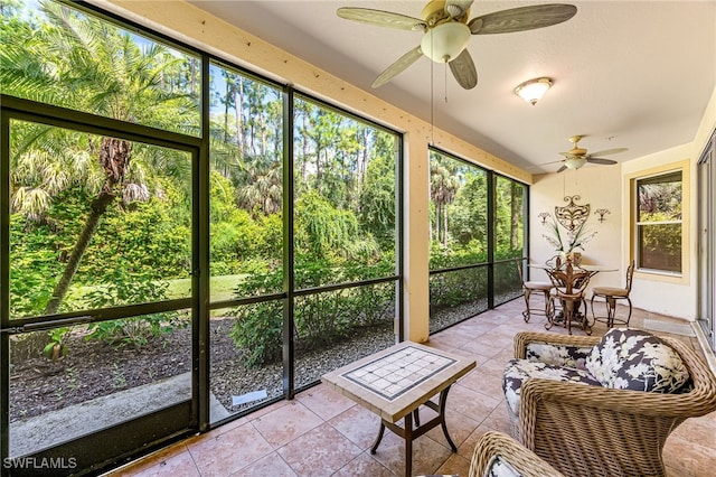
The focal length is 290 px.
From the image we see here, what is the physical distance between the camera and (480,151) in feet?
15.7

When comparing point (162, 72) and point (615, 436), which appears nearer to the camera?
point (615, 436)

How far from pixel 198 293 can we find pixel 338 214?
4.86ft

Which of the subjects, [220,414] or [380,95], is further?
[380,95]

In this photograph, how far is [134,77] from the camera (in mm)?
1850

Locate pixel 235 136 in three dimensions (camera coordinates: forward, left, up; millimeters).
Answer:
(2297, 955, 798)

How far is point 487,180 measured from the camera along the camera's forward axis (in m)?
5.22

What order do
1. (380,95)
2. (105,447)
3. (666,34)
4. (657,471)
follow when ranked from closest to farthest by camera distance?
(657,471)
(105,447)
(666,34)
(380,95)

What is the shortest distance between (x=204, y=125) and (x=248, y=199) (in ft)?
1.96

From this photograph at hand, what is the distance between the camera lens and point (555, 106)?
128 inches

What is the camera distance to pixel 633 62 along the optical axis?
93.4 inches

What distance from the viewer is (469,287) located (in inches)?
193

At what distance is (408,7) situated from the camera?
1856mm

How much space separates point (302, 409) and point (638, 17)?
11.7 ft

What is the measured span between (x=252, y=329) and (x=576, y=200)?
6.74 meters

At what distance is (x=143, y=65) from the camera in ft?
6.17

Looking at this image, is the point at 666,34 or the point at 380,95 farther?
the point at 380,95

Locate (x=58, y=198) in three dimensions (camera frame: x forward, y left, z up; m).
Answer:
(1.61, 1.63, 0.22)

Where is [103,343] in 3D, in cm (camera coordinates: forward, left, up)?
(174, 150, -62)

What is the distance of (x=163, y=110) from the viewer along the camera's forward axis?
194 centimetres

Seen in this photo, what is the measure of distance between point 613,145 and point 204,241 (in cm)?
581

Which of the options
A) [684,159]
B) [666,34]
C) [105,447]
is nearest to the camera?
[105,447]

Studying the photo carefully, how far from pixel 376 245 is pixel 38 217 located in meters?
2.63
